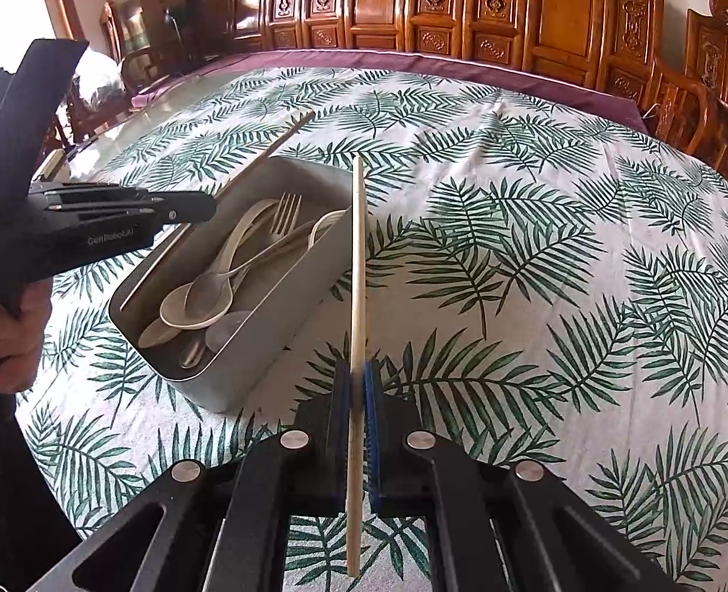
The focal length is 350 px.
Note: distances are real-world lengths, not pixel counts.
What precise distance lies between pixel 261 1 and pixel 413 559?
75.04 inches

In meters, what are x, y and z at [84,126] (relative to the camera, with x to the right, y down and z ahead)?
(-1.320, -0.793, 1.100)

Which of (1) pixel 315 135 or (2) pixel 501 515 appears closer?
(2) pixel 501 515

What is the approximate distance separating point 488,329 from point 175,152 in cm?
51.4

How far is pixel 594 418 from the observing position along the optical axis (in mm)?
185

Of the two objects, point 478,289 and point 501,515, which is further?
point 478,289

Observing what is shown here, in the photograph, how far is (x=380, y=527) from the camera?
16.4 centimetres

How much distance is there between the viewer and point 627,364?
20.3 cm

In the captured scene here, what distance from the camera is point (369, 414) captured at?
94 mm

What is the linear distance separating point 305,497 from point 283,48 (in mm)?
1734

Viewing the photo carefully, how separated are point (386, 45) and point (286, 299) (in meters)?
1.301

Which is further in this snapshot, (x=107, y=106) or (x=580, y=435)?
(x=107, y=106)

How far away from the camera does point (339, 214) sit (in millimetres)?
285

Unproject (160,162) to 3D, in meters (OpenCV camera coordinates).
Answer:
(-0.315, -0.205, 0.444)

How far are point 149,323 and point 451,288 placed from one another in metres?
0.244

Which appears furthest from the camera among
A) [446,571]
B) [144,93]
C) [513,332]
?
[144,93]

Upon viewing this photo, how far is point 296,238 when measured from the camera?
29.8 centimetres

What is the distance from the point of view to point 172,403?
0.716ft

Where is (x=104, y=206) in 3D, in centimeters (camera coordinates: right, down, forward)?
(-12.8, -4.4, 13.3)

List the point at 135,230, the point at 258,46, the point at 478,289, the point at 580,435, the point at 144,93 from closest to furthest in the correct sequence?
the point at 135,230 → the point at 580,435 → the point at 478,289 → the point at 144,93 → the point at 258,46

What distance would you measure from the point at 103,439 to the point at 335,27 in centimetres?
151.8

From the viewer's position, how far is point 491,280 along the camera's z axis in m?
0.261

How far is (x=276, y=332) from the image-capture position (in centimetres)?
22.2
